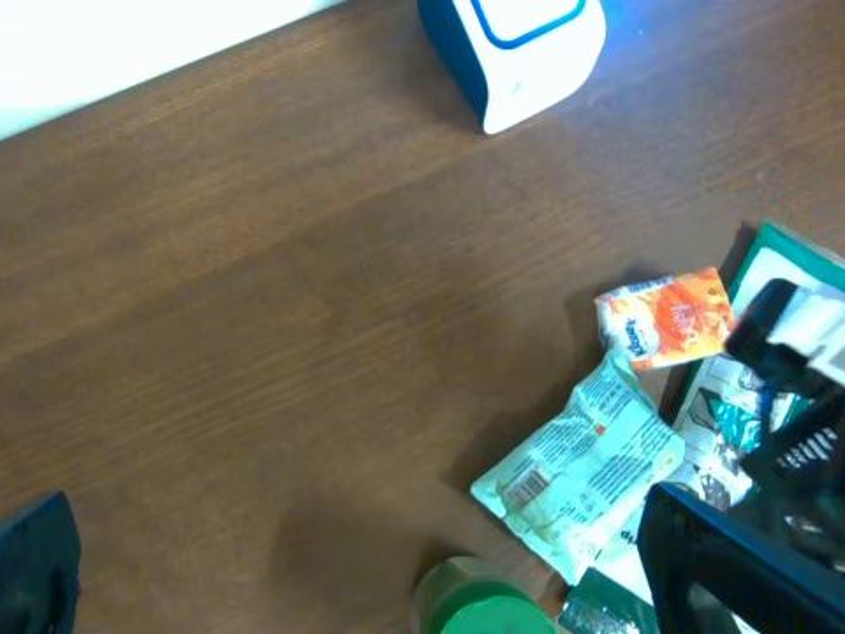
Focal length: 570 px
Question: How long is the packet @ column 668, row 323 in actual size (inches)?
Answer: 3 inches

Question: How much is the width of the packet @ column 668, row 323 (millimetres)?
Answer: 55 millimetres

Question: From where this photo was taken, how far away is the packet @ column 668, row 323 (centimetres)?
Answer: 36 centimetres

